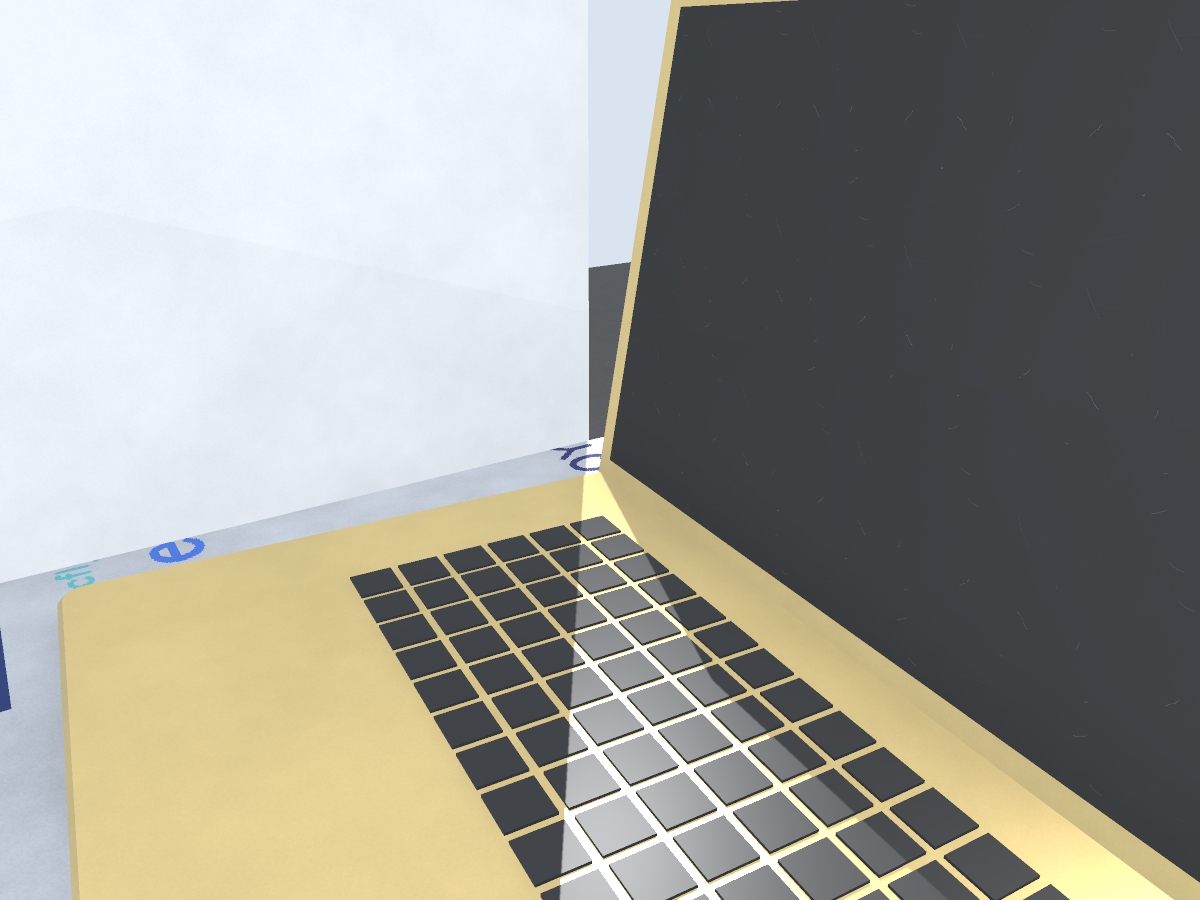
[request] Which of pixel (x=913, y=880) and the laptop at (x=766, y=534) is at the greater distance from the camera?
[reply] the laptop at (x=766, y=534)
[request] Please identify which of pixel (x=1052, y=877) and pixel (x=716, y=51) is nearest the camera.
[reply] pixel (x=1052, y=877)
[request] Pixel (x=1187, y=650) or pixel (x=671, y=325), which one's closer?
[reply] pixel (x=1187, y=650)
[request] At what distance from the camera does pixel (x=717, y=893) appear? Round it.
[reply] 9 in
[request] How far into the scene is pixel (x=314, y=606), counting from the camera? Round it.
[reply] 14 in
